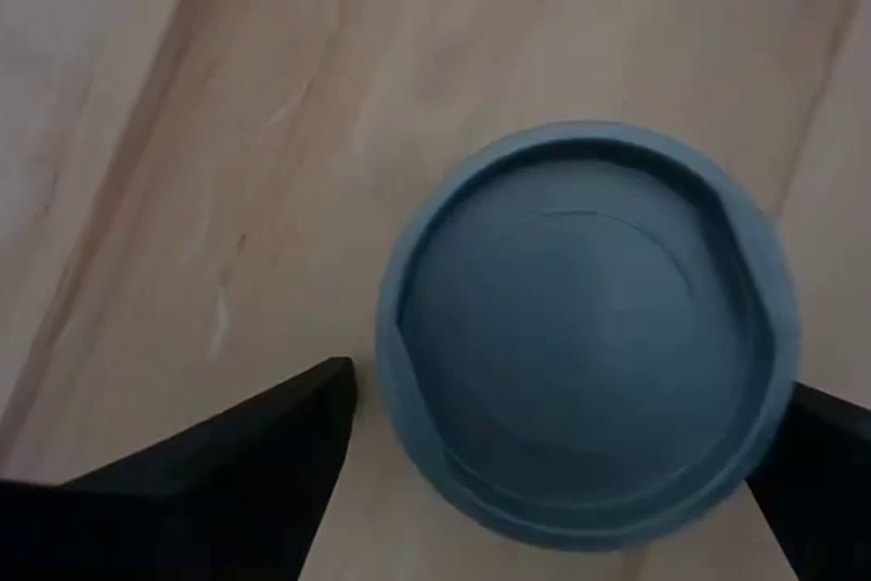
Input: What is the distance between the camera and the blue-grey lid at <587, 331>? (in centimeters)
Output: 9.1 centimeters
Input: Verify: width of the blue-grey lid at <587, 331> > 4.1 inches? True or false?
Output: false
